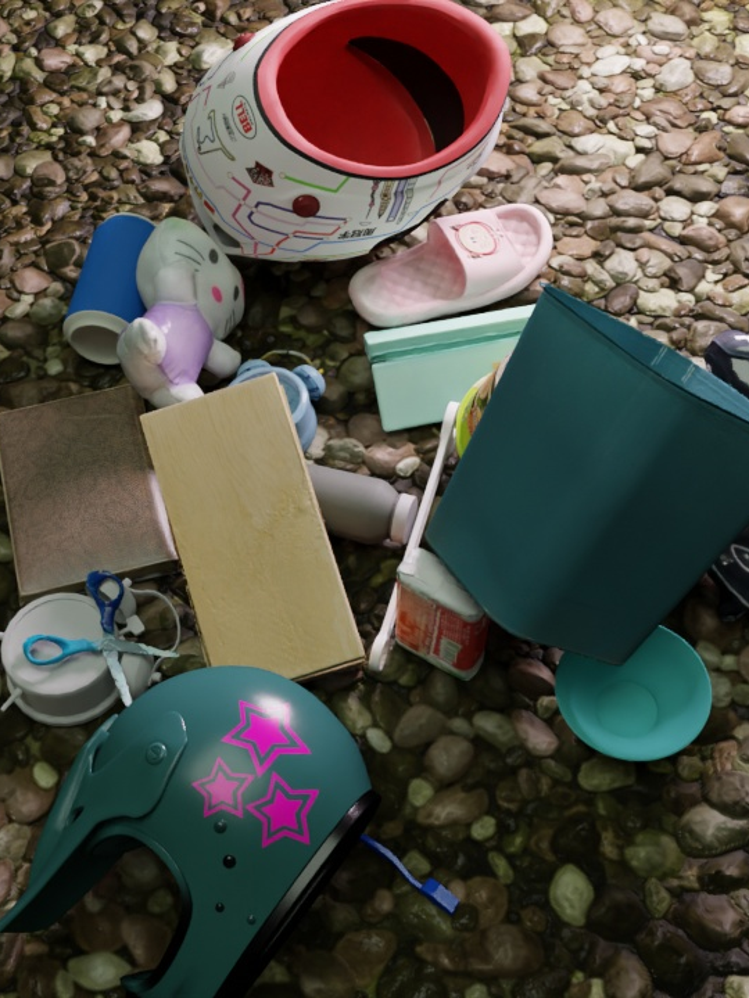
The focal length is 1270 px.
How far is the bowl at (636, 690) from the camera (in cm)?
102.3
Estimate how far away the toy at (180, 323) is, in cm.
121.5
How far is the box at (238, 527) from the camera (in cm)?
105.8
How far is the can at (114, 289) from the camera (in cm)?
128.2
